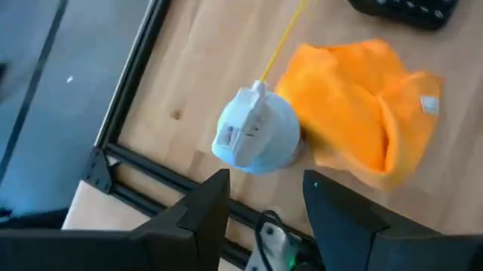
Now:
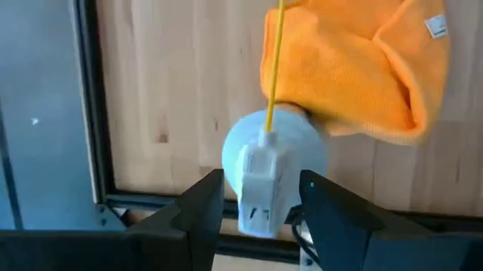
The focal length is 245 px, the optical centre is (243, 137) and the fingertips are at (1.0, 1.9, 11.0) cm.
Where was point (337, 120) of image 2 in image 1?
[325, 144]
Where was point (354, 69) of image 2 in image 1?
[351, 110]
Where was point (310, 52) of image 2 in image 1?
[321, 85]
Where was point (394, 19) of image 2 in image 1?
[396, 87]
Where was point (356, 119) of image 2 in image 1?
[340, 147]
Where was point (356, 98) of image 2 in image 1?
[345, 132]
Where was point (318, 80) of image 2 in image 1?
[318, 107]
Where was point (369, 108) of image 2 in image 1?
[353, 144]
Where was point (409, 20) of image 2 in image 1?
[407, 91]
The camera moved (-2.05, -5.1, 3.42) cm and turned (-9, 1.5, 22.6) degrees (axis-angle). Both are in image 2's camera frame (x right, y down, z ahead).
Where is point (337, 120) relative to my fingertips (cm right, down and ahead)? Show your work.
Match in image 1: (325, 144)
Lens distortion: small
With the camera's turn undone = (325, 144) rotated by (9, -1.5, -22.6) degrees = (308, 75)
Disparity in y = 75 − 120 = -45 px
Pixels from centre = 75 − 137 = -62 px
Depth = (focal length × move down − pixels from centre × move ahead) / disparity = (245 × (-5.1) − (-62) × 3.42) / (-45) = (-1249.5 − (-212.04)) / (-45) = -1037.46 / (-45) = 23.1 cm
Right of the camera = (x − centre x) × depth / focal length = (337 − 243) × 23.1 / 245 = 8.9 cm
Down from the camera = (y − centre y) × depth / focal length = (120 − 137) × 23.1 / 245 = -1.6 cm
Offset = (right, down, depth) − fingertips = (8.9, -1.6, 23.1) − (1.0, 1.9, 11.0) = (7.9, -3.5, 12.1) cm
Is that point where the fingertips would close? no
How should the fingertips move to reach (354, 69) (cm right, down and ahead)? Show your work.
Match in image 1: (351, 110)
Lens distortion: small
With the camera's turn undone = (351, 110) rotated by (9, -1.5, -22.6) degrees = (321, 31)
Disparity in y = 31 − 69 = -38 px
Pixels from centre = 31 − 137 = -106 px
Depth = (focal length × move down − pixels from centre × move ahead) / disparity = (245 × (-5.1) − (-106) × 3.42) / (-38) = (-1249.5 − (-362.52)) / (-38) = -886.98 / (-38) = 23.3 cm
Right of the camera = (x − centre x) × depth / focal length = (354 − 243) × 23.3 / 245 = 10.6 cm
Down from the camera = (y − centre y) × depth / focal length = (69 − 137) × 23.3 / 245 = -6.5 cm
Offset = (right, down, depth) − fingertips = (10.6, -6.5, 23.3) − (1.0, 1.9, 11.0) = (9.6, -8.4, 12.3) cm
Is that point where the fingertips would close? no
